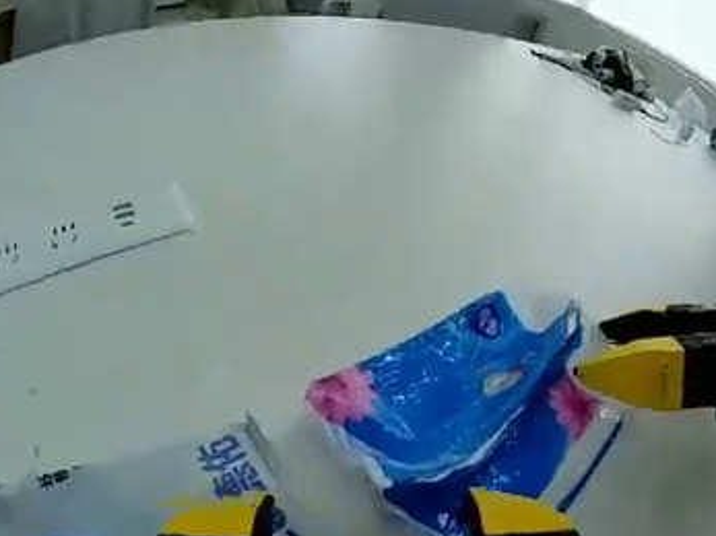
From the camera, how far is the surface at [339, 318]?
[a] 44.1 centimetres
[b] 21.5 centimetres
[b]

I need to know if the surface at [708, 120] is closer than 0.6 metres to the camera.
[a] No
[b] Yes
[a]

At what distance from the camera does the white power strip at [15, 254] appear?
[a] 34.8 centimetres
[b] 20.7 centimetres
[b]

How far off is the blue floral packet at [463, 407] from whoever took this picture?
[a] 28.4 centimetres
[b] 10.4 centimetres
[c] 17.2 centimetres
[c]

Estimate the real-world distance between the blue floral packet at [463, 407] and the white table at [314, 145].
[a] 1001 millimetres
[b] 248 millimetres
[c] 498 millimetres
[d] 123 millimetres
[b]

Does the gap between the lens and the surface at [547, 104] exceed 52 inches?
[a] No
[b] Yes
[a]

